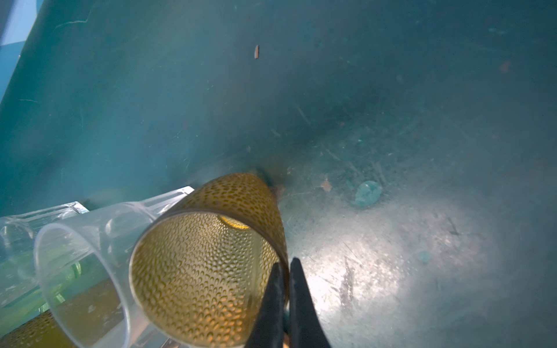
(1) What distance separates point (365, 332) from the camera? Report lengths in m.
Solution: ~0.156 m.
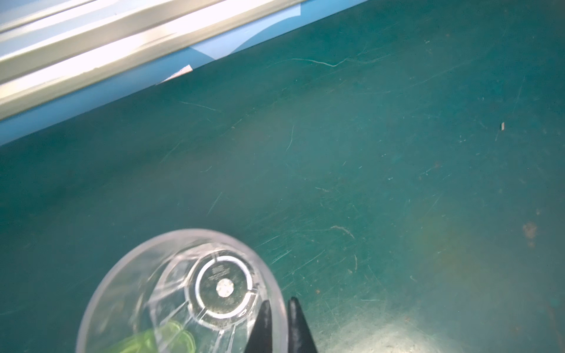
(2) What distance separates point (307, 202) from the camera? Report lengths in m.
Solution: ~0.187 m.
